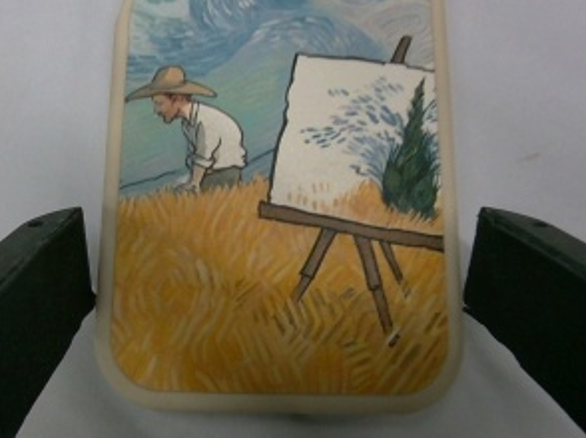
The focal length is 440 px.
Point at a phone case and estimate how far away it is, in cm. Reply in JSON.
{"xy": [278, 275], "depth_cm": 9.4}
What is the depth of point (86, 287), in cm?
8.6
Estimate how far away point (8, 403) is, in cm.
6.3
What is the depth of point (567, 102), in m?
0.12
